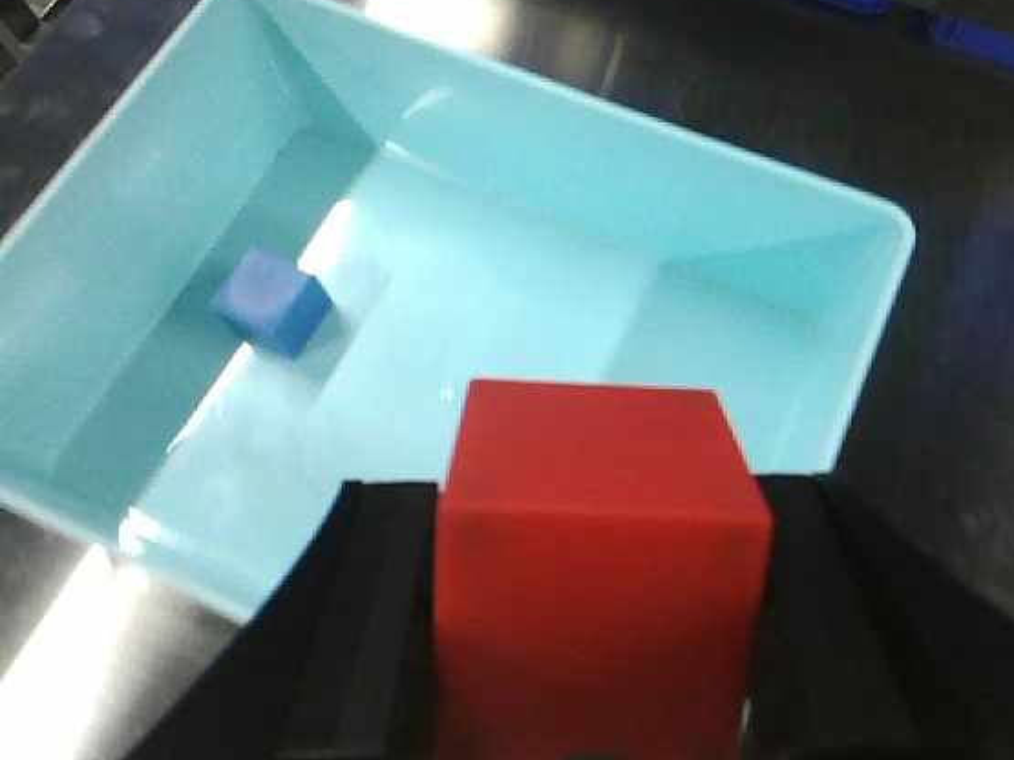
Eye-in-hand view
range to the blue cube at 274,304 (inches) ... 16
